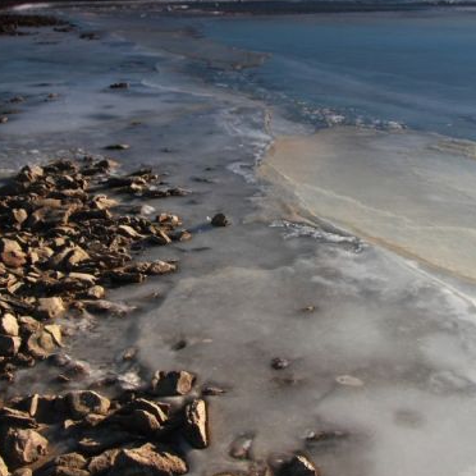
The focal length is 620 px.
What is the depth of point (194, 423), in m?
2.436
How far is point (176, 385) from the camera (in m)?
2.730
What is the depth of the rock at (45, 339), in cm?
308.0
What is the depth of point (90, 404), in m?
2.580
